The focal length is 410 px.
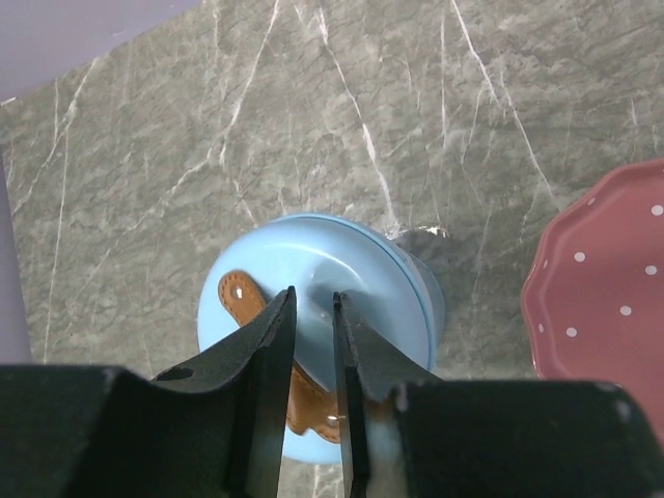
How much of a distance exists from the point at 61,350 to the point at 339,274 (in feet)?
1.527

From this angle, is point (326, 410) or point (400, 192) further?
point (400, 192)

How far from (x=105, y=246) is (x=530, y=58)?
1.447 feet

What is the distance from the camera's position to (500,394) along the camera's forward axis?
0.106 ft

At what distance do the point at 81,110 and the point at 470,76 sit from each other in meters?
0.415

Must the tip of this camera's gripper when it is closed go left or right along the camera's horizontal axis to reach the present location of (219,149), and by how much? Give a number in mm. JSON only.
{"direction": "left", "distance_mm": 100}

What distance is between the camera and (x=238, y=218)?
1.245ft

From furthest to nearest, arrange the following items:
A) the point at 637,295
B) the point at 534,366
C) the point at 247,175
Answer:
1. the point at 247,175
2. the point at 534,366
3. the point at 637,295

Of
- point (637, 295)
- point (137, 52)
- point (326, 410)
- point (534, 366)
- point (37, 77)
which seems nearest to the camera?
point (326, 410)

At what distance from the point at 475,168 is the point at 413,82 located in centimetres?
8.4

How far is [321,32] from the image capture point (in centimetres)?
34.5

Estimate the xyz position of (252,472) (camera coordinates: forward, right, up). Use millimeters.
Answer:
(71, -14, -39)

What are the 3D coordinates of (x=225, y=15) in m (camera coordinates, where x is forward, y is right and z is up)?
(0.381, -0.099, 0.224)

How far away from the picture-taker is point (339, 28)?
339mm

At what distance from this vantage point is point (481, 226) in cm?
30.2

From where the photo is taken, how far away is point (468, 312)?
0.307 meters

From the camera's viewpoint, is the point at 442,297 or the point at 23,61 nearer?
the point at 442,297

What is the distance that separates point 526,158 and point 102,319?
1.470 ft

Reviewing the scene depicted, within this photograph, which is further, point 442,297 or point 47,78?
point 47,78

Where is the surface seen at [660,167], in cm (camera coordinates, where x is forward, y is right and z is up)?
(24.5, 20.1, 5.1)

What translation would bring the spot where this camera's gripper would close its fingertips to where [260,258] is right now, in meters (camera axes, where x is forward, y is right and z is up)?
(0.015, -0.022, 0.015)

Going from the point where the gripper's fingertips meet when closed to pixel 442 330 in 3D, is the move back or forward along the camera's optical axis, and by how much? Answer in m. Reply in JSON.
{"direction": "forward", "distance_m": 0.162}

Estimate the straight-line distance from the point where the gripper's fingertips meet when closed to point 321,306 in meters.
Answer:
0.008

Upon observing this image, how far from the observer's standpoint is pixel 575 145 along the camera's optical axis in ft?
0.914

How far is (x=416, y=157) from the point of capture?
318 millimetres

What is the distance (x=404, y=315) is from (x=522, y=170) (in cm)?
19.8

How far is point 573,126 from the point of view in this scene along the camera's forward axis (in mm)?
279
